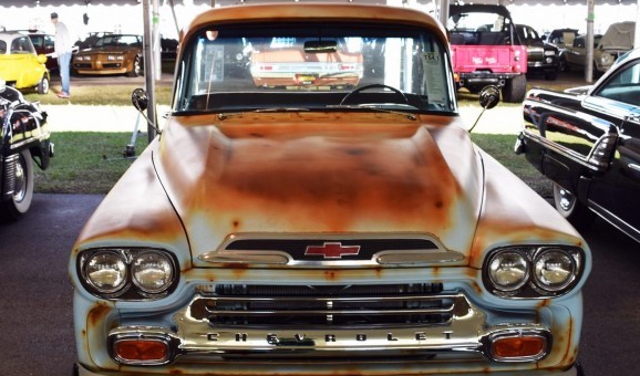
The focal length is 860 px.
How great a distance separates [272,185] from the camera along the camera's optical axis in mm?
3057

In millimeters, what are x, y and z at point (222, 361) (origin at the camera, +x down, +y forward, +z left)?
(567, 2811, 320)

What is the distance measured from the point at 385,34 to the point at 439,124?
1.95 ft

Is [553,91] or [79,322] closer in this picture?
[79,322]

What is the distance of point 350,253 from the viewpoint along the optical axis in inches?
111

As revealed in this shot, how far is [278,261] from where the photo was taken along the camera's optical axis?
278 centimetres

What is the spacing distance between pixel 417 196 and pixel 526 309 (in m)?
0.54

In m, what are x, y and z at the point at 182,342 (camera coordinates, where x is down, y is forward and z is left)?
(0.50, 2.80, 0.45)

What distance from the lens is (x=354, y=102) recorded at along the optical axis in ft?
13.5

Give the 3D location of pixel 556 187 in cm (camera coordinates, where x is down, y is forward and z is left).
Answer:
(-1, 726, -201)

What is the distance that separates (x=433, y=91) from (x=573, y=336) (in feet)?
5.58

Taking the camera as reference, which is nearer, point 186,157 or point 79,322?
point 79,322

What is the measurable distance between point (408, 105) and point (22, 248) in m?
3.52

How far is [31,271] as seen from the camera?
5.78 meters

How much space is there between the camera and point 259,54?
4.16 meters

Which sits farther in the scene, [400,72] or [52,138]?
[52,138]

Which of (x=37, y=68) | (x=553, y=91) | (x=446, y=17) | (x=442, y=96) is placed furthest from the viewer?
(x=37, y=68)

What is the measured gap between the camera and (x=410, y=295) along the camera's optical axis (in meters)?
2.82

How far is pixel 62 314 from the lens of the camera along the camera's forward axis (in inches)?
193

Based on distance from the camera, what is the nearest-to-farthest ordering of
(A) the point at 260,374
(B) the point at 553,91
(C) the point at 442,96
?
(A) the point at 260,374
(C) the point at 442,96
(B) the point at 553,91

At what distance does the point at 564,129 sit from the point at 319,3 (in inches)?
107

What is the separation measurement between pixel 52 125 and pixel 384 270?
36.8ft

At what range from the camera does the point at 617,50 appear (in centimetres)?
2599
